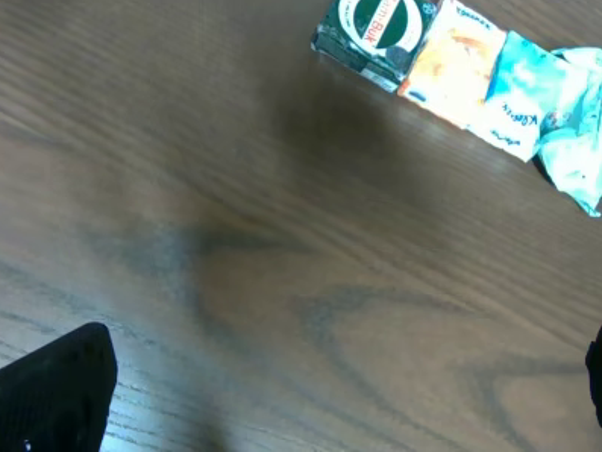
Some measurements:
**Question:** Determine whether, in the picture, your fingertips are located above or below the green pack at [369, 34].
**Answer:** Below

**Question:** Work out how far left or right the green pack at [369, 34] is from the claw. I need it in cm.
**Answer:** 1.3 centimetres to the right

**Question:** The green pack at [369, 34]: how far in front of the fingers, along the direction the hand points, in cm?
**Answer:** Approximately 24.2 centimetres

